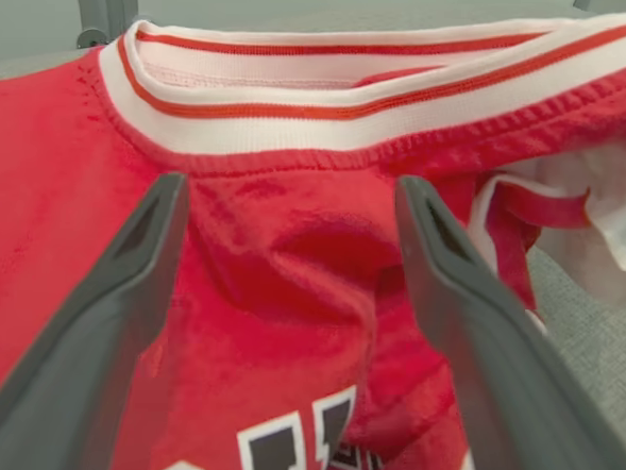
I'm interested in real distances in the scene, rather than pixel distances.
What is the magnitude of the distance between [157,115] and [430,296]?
9.3 centimetres

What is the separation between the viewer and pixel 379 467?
13.0 cm

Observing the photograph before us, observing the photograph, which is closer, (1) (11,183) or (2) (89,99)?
(1) (11,183)

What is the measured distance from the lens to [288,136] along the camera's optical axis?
12.7cm

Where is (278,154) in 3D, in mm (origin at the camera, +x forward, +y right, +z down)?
(125, -8, -20)

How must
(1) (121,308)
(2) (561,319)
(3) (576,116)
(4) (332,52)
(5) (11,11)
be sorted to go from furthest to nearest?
1. (5) (11,11)
2. (2) (561,319)
3. (4) (332,52)
4. (3) (576,116)
5. (1) (121,308)

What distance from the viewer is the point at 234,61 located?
16.3 cm

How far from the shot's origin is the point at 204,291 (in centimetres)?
12.7

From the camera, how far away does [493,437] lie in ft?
0.236

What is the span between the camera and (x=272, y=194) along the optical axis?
12.3 cm

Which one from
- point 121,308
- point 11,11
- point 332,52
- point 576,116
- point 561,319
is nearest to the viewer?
point 121,308

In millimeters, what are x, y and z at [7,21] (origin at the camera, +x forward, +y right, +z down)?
(523, -340, -236)

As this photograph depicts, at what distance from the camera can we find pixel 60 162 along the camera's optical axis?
144 mm

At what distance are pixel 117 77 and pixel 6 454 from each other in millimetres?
127

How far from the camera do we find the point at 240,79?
15.8 centimetres

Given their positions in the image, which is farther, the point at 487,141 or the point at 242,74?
the point at 242,74

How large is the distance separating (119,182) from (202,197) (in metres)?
0.029

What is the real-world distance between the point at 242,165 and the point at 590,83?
87 millimetres

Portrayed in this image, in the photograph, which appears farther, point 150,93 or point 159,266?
point 150,93

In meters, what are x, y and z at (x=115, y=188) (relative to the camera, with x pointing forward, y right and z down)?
(0.137, -0.054, -0.013)

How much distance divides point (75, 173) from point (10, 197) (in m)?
0.018

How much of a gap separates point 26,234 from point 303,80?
89 mm

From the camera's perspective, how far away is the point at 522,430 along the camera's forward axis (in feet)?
0.223
